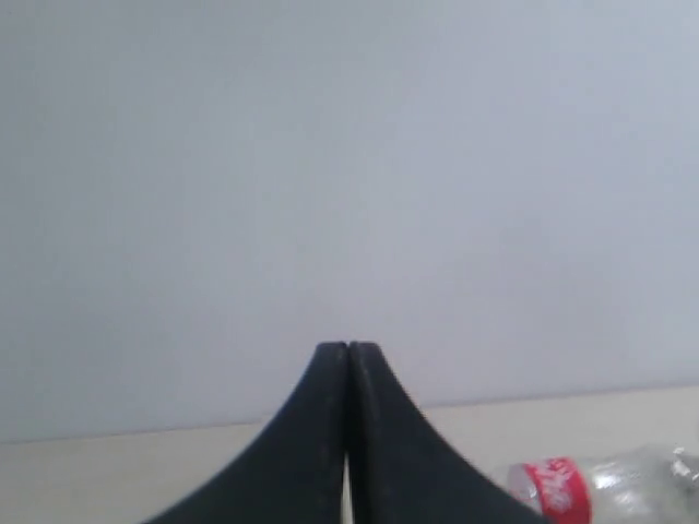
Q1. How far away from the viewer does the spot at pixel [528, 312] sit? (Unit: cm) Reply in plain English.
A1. The spot at pixel [528, 312] is at a depth of 72.2 centimeters.

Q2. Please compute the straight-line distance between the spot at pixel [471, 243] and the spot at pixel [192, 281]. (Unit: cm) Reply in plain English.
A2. The Euclidean distance from the spot at pixel [471, 243] to the spot at pixel [192, 281] measures 35.6 centimeters.

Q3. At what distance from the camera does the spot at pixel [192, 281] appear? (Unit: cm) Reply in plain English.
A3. In this image, the depth of the spot at pixel [192, 281] is roughly 66.9 centimeters.

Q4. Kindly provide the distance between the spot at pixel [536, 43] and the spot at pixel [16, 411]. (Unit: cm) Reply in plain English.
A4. Straight-line distance, the spot at pixel [536, 43] to the spot at pixel [16, 411]: 78.1 centimeters.

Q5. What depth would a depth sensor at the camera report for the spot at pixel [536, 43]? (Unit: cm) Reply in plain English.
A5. Relative to the camera, the spot at pixel [536, 43] sits at a depth of 64.2 centimeters.

